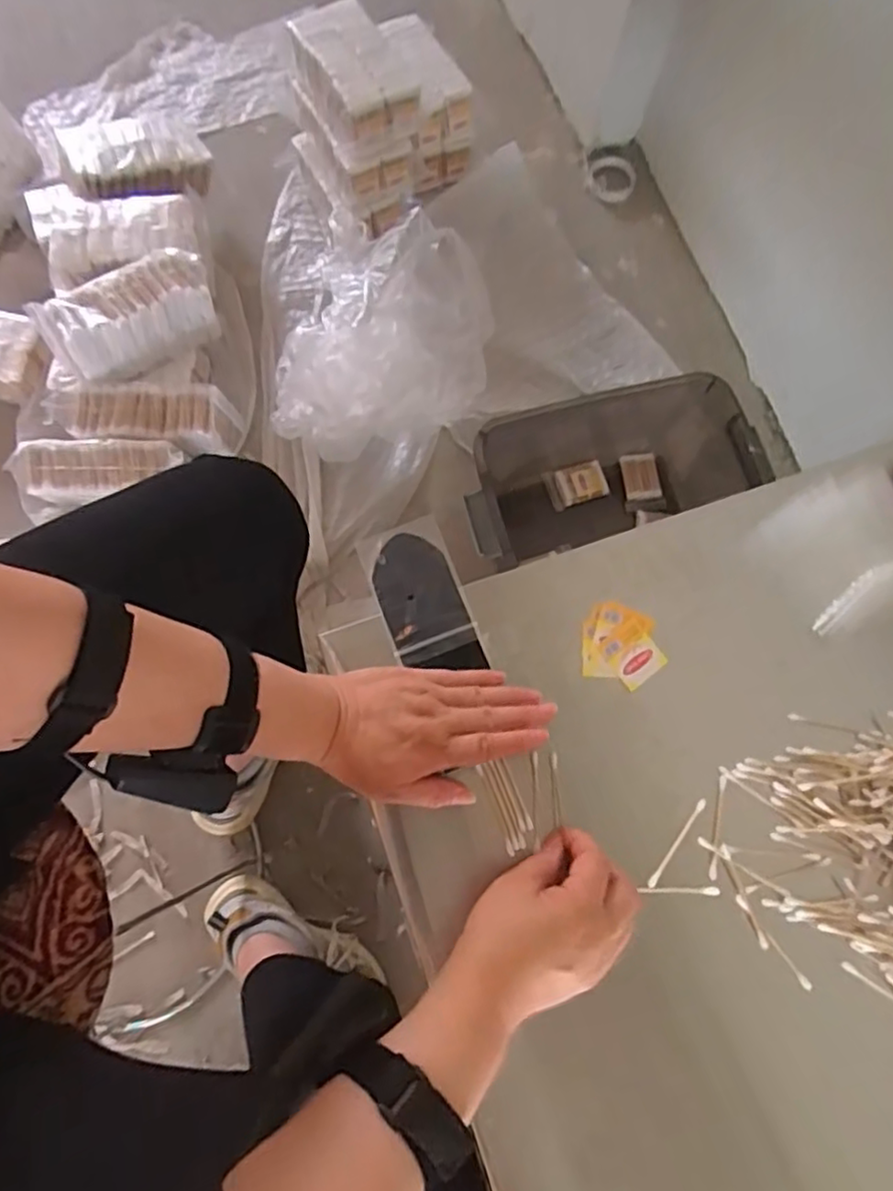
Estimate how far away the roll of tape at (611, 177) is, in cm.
117.5
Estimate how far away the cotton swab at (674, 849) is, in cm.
46.2
